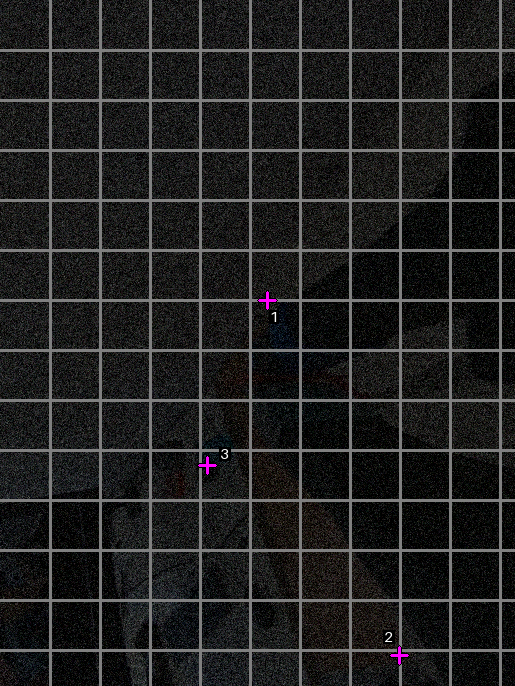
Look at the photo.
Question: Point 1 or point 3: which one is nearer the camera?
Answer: point 1

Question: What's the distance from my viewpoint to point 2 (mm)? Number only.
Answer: 687

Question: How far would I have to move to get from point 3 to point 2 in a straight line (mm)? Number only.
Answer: 573

